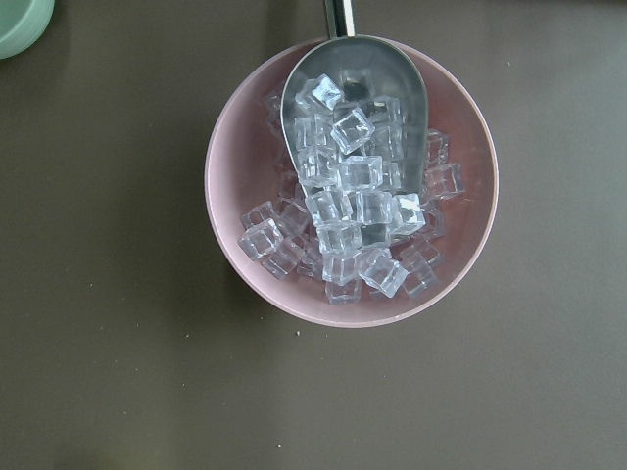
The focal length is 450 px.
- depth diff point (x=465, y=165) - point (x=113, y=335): -6.4 cm.
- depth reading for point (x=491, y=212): 30.4 cm.
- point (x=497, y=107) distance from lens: 40.3 cm.
